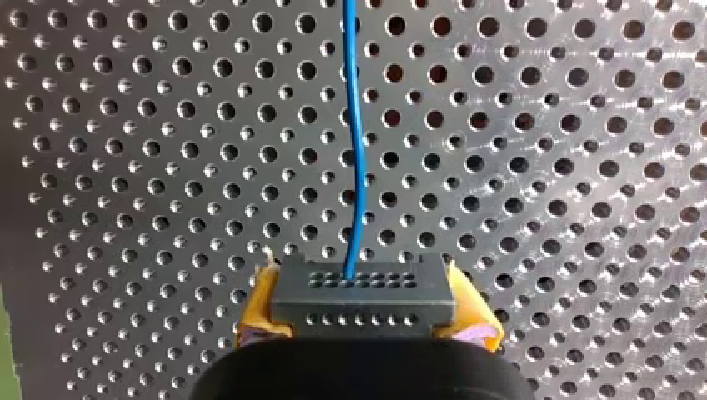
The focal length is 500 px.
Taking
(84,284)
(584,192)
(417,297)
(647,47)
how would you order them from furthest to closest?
1. (84,284)
2. (584,192)
3. (647,47)
4. (417,297)

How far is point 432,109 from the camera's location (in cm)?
23.3

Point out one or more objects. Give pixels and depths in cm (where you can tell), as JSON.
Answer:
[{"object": "dark grey rectangular connector", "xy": [364, 289], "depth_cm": 11.4}, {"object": "thin blue cable", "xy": [357, 167]}]

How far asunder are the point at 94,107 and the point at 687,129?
280 millimetres

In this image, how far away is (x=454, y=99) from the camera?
0.772ft

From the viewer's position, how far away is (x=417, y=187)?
246 mm

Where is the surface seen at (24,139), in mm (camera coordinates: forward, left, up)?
(261, 172, 39)

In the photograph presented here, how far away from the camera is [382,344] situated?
0.280ft

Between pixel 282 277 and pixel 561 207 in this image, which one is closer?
pixel 282 277

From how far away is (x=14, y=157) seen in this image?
0.871 feet

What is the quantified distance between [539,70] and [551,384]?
0.540 ft

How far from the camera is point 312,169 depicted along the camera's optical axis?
249 mm

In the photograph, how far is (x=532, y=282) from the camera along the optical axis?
0.255 m

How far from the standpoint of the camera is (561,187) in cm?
23.8

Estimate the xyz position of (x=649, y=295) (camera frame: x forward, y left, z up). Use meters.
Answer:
(0.250, -0.146, -0.041)

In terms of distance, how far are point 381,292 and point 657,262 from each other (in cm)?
19.3

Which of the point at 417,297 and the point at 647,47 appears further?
the point at 647,47

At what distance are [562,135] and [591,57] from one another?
0.115 feet
